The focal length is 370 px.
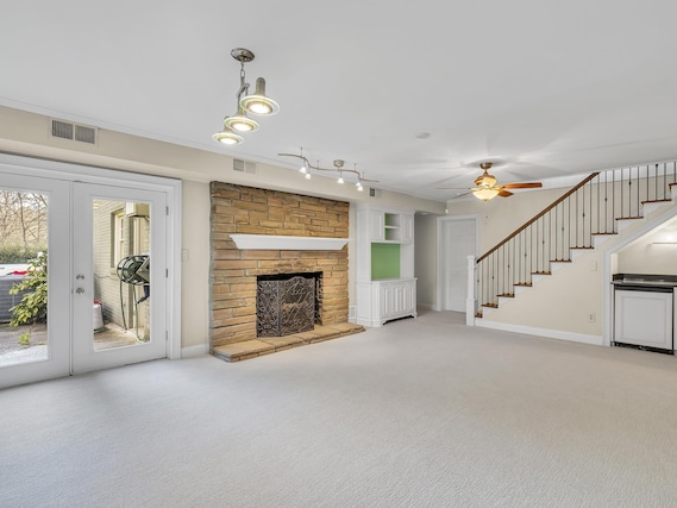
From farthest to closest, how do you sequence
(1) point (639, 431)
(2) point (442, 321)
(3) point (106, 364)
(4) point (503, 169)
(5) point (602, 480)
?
(2) point (442, 321), (4) point (503, 169), (3) point (106, 364), (1) point (639, 431), (5) point (602, 480)

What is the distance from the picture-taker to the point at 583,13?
1.86m

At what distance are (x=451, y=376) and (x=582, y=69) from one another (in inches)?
117

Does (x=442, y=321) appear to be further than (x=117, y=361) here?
Yes

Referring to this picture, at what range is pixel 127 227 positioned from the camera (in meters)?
4.43

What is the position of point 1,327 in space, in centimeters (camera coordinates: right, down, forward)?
(-326, 72, 371)

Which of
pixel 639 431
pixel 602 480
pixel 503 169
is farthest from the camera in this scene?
pixel 503 169

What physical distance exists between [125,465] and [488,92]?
3570mm

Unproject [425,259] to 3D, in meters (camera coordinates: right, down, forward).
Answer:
(2.09, 0.14, 8.82)

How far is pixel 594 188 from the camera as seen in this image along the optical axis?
20.5 feet

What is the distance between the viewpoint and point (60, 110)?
10.7ft

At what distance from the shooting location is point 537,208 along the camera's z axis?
274 inches

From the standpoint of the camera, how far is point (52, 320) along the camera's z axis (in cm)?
392

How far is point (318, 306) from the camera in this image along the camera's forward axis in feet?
20.7

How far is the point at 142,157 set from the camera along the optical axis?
3.88m

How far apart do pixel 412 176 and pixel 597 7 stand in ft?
12.7

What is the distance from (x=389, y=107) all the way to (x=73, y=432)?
350cm

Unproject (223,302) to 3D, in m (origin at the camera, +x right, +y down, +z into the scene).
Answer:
(-1.53, 0.65, 4.99)

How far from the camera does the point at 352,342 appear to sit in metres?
5.50

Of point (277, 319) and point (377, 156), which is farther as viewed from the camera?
point (277, 319)

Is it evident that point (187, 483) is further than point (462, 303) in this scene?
No

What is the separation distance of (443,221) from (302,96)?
6.20m

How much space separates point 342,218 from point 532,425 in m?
4.43
